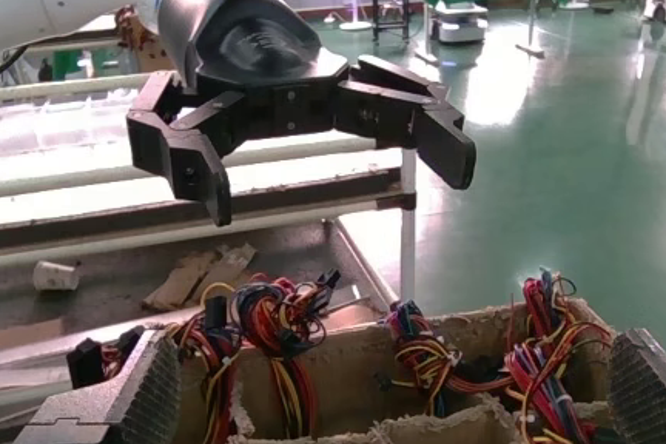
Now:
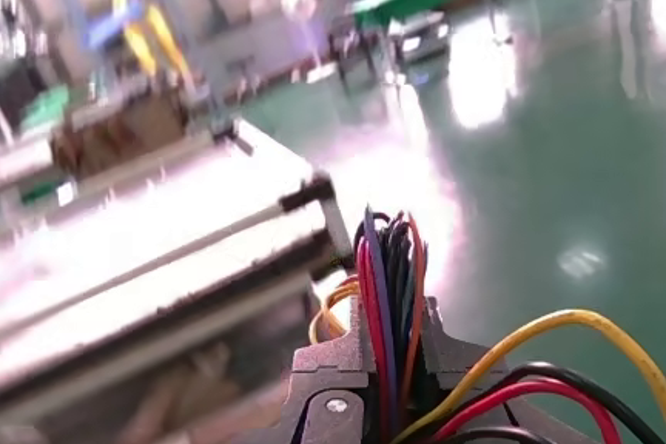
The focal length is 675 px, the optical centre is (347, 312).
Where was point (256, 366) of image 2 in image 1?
[275, 269]
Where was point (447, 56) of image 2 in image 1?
[479, 49]
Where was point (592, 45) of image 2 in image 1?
[611, 83]
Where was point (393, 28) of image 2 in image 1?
[439, 6]
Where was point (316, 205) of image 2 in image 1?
[398, 151]
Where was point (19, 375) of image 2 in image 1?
[130, 209]
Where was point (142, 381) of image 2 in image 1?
[168, 253]
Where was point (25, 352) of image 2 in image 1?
[134, 192]
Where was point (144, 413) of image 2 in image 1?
[172, 281]
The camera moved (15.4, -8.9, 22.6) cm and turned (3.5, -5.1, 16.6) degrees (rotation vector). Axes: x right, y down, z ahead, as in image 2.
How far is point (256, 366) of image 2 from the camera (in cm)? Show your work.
In image 1: (275, 269)
Lens distortion: small
Corrected for the turn = (275, 269) rotated by (-3.5, 5.1, -16.6) degrees = (331, 323)
Shift in x = 331 - 256 = 75 px
Pixels from centre = 331 - 347 = -16 px
Depth = (focal length * move right - pixels from centre * move ahead) / shift = (675 * 15.4 - (-16) * 22.6) / 75 = (10395 - (-361.6)) / 75 = 10756.6 / 75 = 143.4 cm
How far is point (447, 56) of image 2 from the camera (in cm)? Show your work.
In image 1: (479, 49)
Lens distortion: small
Corrected for the turn = (479, 49) rotated by (-3.5, 5.1, -16.6) degrees = (463, 56)
Shift in x = 463 - 447 = 16 px
Pixels from centre = 463 - 347 = 116 px
Depth = (focal length * move right - pixels from centre * move ahead) / shift = (675 * 15.4 - 116 * 22.6) / 16 = (10395 - 2621.6) / 16 = 7773.4 / 16 = 485.8 cm
